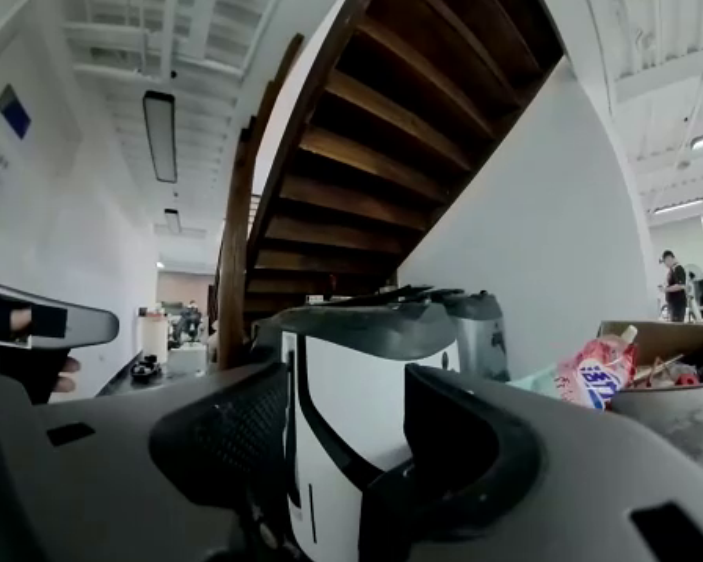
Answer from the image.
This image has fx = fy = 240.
1. Tell me which of point (160,208) and the curved wooden staircase at pixel (415,79) is more distant from the lens. Use a full sentence.
Comparing how far point (160,208) and the curved wooden staircase at pixel (415,79) are from the camera, the farther is point (160,208).
2. What's the depth to point (143,212) (m)? Use a full sentence.
From where the picture was taken, point (143,212) is about 3.01 m away.
3. For this image, determine the depth of point (233,220). Report lengths in m. Tell me briefly.
The camera sees point (233,220) at a depth of 1.48 m.
4. How far does point (421,267) lie from the point of view of this shot (m)? Tell me briefly.
In camera coordinates, point (421,267) has a depth of 1.96 m.
5. How far into the scene is point (127,182), counting from the camera (m)? Tell me briefly.
Point (127,182) has a depth from the camera of 2.13 m.
6. please estimate depth for point (253,357)
Report lengths in m. Tell me briefly.
Point (253,357) has a depth from the camera of 0.81 m.
7. Give me the depth of point (193,251). Report lengths in m. Use a full sentence.
In this image, the depth of point (193,251) is roughly 4.39 m.
